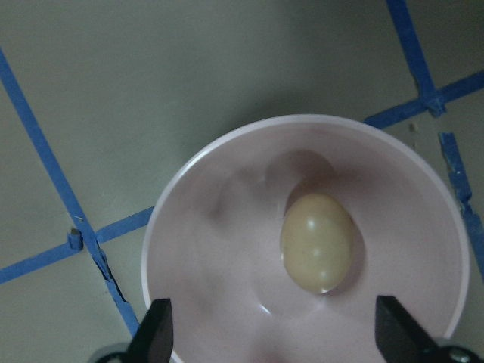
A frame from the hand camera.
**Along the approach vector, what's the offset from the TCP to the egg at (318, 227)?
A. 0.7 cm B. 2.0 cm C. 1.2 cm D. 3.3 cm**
D.

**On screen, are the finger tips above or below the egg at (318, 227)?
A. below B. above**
A.

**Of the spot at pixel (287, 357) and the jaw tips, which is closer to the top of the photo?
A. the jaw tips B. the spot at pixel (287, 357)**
A.

